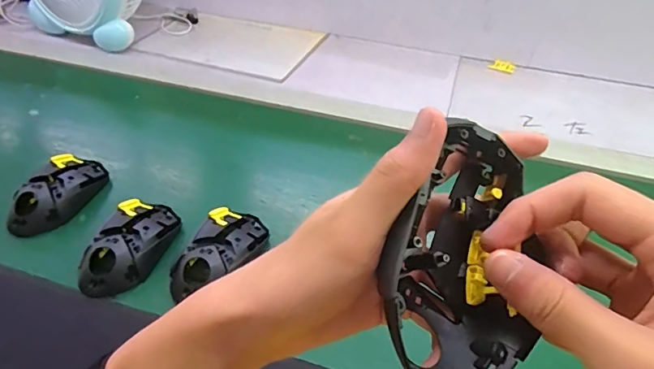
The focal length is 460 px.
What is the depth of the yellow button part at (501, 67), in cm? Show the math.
Opposite edges: (488, 64), (514, 70)
Actual size ≈ 4.7 cm
Size in the image = √((514 - 488)² + (70 - 64)²) = 27 px
Distance = focal length × actual size / size in the image = 460 × 4.7 / 27 = 80.1 cm
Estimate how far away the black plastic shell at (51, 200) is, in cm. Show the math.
Opposite edges: (12, 235), (93, 160)
Actual size ≈ 12.2 cm
Size in the image = √((93 - 12)² + (235 - 160)²) = 110 px
Distance = focal length × actual size / size in the image = 460 × 12.2 / 110 = 51.0 cm
